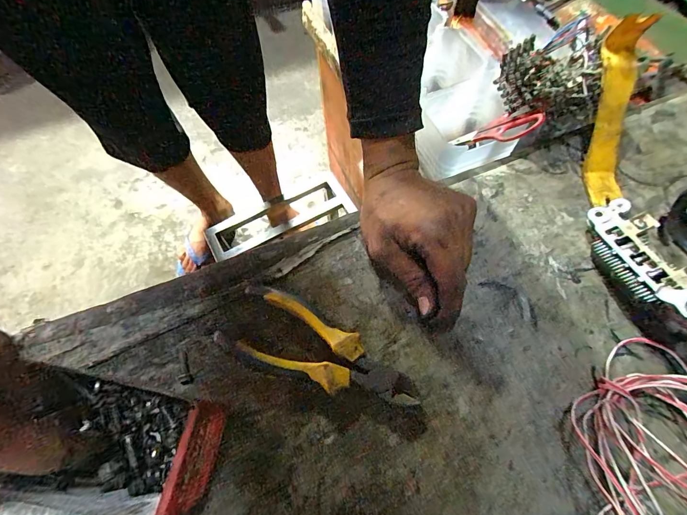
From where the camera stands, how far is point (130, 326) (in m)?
0.29

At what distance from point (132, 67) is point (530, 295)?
30.83 inches

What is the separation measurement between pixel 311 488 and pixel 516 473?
13.9 centimetres

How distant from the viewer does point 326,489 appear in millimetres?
240

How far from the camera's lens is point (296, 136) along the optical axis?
45.35 inches

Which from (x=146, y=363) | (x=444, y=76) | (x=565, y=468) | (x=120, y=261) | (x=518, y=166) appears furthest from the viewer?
(x=120, y=261)

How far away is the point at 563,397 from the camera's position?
0.844 ft

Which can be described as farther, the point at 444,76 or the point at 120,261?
the point at 120,261

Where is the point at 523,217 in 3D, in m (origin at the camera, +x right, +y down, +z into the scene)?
(0.173, -0.039, 0.334)

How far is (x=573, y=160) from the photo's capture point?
1.189 feet

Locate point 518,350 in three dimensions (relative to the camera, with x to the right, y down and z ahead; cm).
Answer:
(13.7, 7.3, 27.5)

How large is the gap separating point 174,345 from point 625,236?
37.8 cm

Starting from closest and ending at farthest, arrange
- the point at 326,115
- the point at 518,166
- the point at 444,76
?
the point at 518,166 → the point at 444,76 → the point at 326,115

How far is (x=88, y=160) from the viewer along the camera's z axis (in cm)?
114.3

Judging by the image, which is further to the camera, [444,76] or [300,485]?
[444,76]

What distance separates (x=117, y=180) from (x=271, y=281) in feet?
3.44

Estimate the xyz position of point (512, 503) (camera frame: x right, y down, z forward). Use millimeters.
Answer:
(111, 161, 232)

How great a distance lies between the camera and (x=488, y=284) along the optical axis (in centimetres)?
30.3

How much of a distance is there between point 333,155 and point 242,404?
705 mm

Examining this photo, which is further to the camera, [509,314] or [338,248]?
[338,248]

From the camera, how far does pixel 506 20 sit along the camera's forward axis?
53.7cm

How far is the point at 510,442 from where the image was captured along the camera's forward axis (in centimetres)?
24.8

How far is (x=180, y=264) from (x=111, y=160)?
49.9 cm
